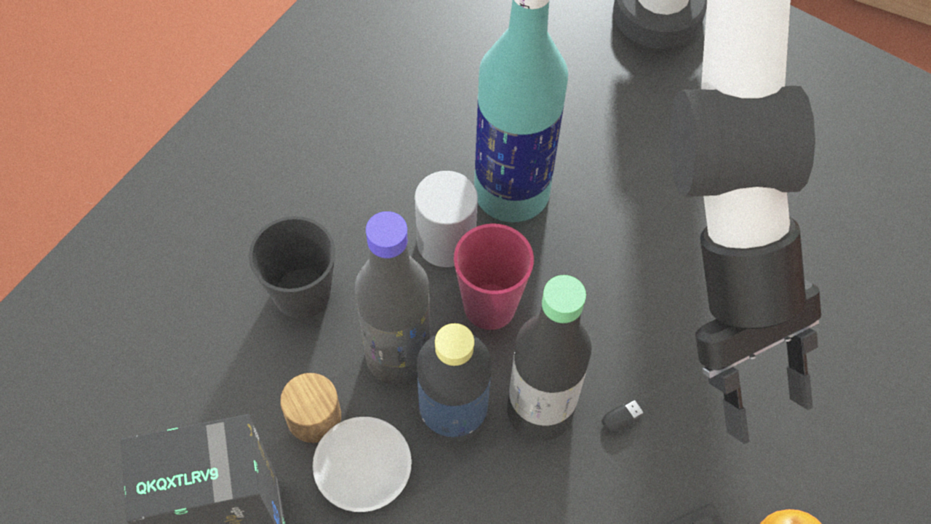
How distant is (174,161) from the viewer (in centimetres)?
111.5

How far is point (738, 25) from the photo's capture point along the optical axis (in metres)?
0.759

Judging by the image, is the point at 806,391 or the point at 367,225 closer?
the point at 367,225

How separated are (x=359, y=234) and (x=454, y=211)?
0.126m

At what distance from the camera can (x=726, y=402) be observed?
0.864 meters

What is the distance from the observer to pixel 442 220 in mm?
991

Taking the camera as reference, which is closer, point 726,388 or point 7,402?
point 726,388

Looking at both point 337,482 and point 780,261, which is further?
point 337,482

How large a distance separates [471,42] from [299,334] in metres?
0.381

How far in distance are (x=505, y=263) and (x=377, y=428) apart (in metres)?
0.189

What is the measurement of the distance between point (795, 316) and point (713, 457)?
0.627 feet

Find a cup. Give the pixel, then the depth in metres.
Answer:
(294, 264), 1.048 metres

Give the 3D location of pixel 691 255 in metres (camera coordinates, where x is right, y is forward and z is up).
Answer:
(0.219, 1.073, 0.007)

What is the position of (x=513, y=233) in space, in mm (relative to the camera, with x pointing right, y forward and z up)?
(42, 974, 25)

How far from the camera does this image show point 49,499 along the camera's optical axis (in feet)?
3.118

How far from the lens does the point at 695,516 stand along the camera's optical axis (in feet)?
3.078

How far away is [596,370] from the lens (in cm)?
101.5

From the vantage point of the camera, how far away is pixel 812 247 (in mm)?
1079
